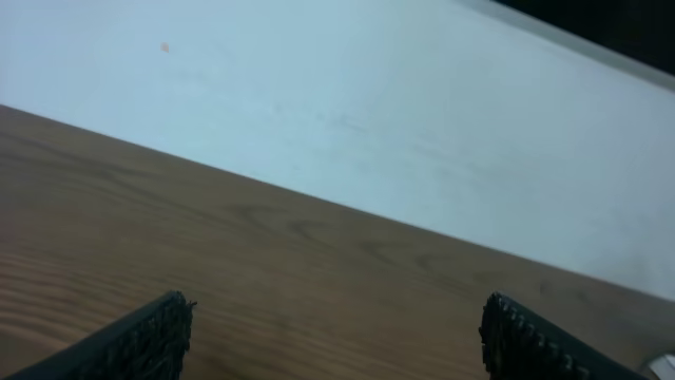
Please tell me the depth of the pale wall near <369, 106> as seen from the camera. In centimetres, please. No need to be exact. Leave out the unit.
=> 55
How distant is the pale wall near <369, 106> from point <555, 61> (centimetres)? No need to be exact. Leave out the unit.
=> 29
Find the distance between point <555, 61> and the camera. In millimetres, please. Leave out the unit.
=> 514
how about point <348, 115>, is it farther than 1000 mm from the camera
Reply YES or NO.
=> NO.
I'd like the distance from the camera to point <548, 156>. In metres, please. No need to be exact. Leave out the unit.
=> 0.59
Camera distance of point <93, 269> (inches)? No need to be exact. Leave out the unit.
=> 14
